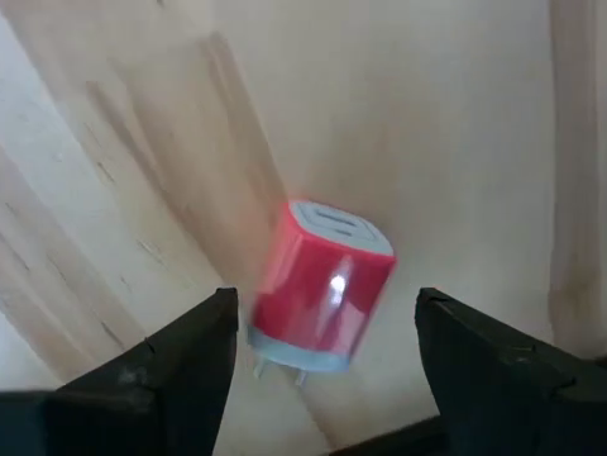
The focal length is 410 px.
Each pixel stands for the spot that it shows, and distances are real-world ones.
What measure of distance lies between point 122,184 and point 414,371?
119mm

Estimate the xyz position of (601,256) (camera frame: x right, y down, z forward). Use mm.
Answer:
(102, 10, 142)

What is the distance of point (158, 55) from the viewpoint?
97 millimetres

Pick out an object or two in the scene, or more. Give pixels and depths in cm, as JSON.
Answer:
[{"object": "red charger block", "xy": [324, 302], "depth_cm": 9.8}]

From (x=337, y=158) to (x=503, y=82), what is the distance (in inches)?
1.96

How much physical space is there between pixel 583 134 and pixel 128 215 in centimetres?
13.4

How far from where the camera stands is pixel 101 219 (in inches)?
4.36

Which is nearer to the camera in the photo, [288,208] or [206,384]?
[206,384]

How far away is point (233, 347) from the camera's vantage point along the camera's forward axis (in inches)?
3.82

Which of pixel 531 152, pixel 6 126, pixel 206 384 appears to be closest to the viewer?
pixel 206 384

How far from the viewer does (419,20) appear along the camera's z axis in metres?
0.103

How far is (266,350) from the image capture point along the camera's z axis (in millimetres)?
104

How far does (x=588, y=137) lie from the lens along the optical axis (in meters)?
0.124

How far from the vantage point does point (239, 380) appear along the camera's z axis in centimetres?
14.1

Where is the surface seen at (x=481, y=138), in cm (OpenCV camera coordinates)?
(5.1, -2.6, 11.9)

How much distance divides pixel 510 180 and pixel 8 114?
138 mm

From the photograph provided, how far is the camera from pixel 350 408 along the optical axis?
15.6cm

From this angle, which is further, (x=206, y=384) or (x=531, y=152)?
(x=531, y=152)
